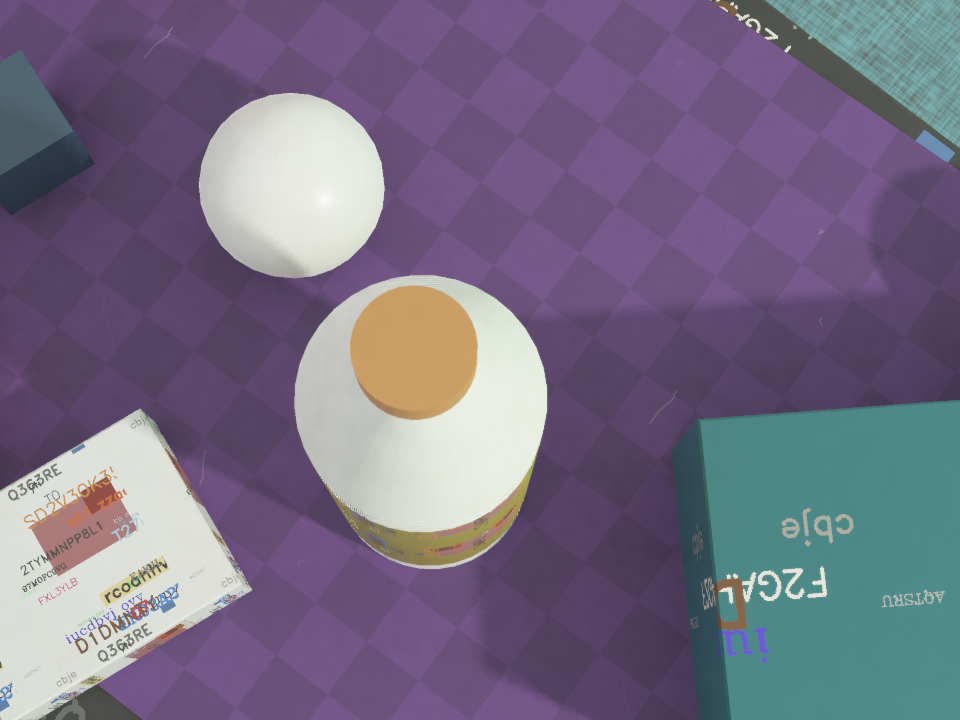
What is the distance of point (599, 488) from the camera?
60.4cm

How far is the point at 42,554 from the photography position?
0.567m

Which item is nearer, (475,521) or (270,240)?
(475,521)

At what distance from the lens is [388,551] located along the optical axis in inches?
22.03

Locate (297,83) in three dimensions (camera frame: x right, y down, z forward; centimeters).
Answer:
(-6.9, -10.4, 63.4)

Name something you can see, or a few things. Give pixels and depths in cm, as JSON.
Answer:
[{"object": "ball", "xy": [291, 185], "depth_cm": 56.0}]

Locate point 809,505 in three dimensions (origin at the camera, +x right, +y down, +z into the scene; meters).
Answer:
(0.104, 0.046, 0.533)

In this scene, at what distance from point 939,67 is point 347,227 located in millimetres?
887

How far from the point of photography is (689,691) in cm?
59.0

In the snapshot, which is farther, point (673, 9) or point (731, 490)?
point (673, 9)

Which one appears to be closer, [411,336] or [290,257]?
[411,336]

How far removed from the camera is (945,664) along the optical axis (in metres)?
0.523

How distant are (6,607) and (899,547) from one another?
11.54 inches

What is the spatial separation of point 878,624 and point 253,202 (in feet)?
0.800

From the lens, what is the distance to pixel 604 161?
2.062ft

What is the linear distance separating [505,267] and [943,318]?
0.530ft

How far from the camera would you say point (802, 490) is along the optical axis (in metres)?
0.534

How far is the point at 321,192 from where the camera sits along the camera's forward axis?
22.15 inches
